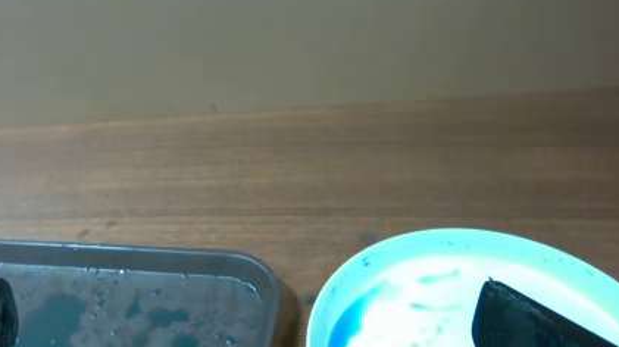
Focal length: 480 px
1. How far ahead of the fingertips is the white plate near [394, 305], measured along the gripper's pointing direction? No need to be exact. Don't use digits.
Sixteen centimetres
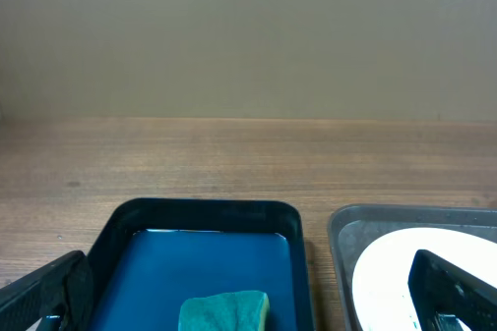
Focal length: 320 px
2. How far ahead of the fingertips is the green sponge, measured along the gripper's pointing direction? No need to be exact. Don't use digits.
Nine centimetres
